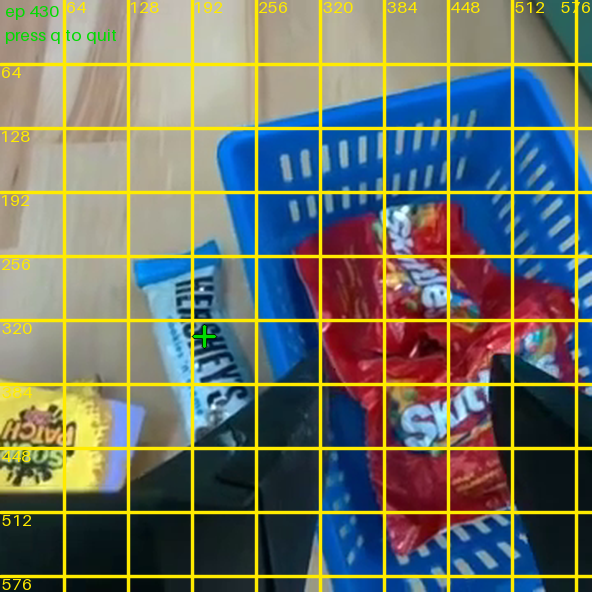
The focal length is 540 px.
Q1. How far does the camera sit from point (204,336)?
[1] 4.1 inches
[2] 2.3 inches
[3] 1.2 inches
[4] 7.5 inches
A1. 4

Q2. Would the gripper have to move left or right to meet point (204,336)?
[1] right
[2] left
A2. 2

